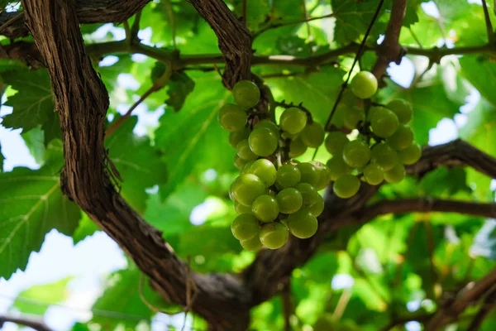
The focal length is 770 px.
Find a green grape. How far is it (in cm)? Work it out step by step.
Location: (248, 189)
Edges: (234, 194), (263, 182)
Size in the image = √((263 − 234)² + (194 − 182)²) = 31 px
True size ≈ 2.1 cm
Distance from the camera = focal length × true size / size in the image = 770 × 2.1 / 31 = 52.2 cm
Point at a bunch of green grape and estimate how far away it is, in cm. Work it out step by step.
Location: (271, 175)
Edges: (251, 82), (284, 242)
Size in the image = √((284 − 251)² + (242 − 82)²) = 163 px
True size ≈ 11.2 cm
Distance from the camera = focal length × true size / size in the image = 770 × 11.2 / 163 = 52.9 cm
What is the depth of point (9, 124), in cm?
63.2
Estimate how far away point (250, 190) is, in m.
0.507
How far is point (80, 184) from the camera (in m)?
0.600
